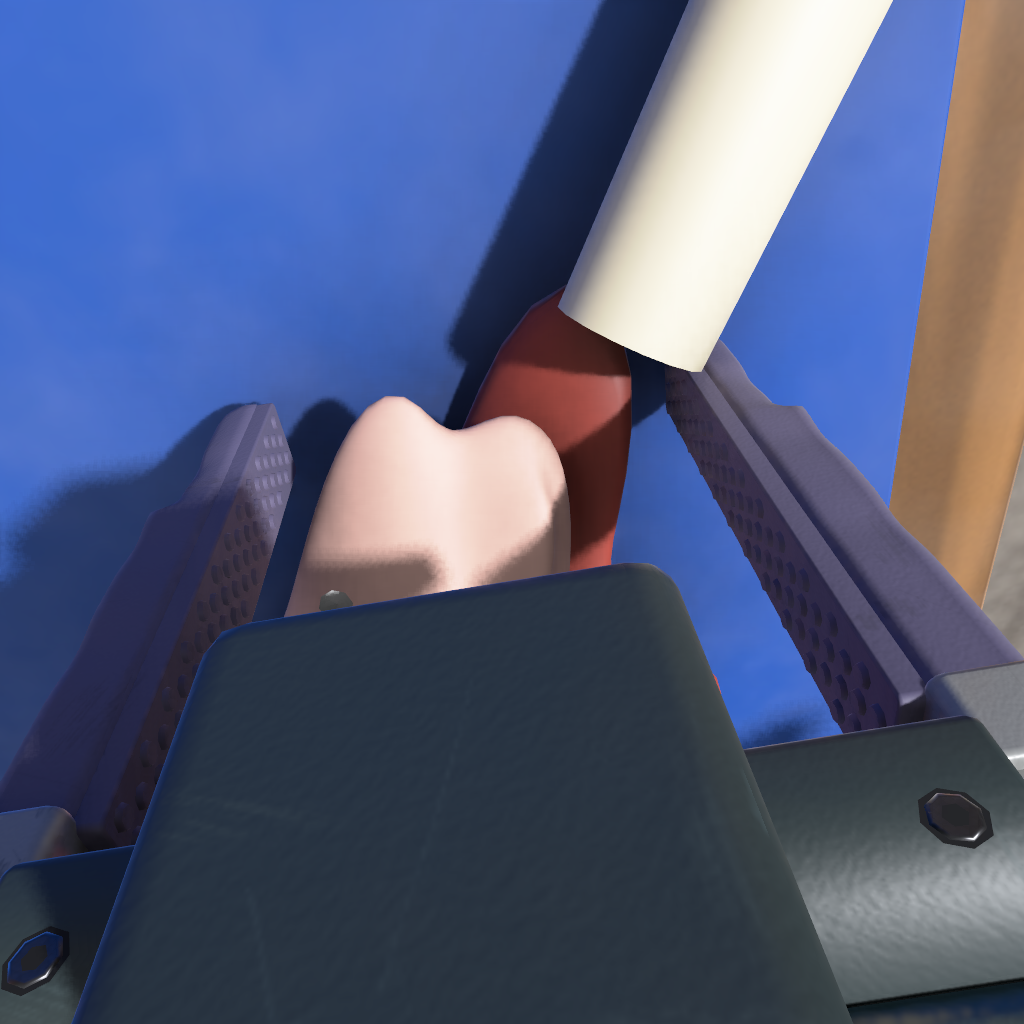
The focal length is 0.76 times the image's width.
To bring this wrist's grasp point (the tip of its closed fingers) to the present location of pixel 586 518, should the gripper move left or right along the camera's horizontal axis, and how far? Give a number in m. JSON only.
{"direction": "right", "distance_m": 0.024}

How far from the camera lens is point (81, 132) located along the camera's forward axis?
0.468 feet

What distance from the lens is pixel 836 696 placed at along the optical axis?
0.096m

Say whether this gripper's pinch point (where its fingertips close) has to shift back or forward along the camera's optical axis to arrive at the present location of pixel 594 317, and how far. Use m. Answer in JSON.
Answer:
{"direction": "back", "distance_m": 0.039}

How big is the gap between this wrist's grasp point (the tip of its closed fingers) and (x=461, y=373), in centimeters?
1.1

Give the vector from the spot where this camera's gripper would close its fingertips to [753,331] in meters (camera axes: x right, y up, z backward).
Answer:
(0.061, 0.017, -0.007)

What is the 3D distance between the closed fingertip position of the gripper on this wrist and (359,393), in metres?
0.027

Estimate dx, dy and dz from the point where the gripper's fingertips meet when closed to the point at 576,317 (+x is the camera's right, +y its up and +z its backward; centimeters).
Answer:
(1.9, 1.0, 3.6)

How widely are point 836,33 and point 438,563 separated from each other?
10.4cm

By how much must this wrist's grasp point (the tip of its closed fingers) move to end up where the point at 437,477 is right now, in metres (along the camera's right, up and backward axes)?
(-0.006, -0.016, 0.022)

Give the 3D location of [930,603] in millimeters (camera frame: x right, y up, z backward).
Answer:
(47, -10, -88)

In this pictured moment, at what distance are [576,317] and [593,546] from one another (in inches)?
2.15

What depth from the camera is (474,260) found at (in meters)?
0.161

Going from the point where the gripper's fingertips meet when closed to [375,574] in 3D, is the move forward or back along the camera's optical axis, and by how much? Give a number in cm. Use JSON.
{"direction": "back", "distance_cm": 1.9}

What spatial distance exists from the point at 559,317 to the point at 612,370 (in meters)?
0.014

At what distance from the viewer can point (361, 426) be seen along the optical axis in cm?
14.6

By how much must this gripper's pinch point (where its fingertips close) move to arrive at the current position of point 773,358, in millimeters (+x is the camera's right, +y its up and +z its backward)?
(67, 12, -11)

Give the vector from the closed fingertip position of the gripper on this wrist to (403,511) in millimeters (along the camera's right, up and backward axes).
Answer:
(-12, -23, 22)

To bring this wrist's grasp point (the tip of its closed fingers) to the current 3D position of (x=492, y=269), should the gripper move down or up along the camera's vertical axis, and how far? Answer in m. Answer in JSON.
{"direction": "up", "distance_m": 0.027}

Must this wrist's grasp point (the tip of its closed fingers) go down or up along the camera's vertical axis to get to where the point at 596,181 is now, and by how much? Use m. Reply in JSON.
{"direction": "up", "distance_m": 0.042}
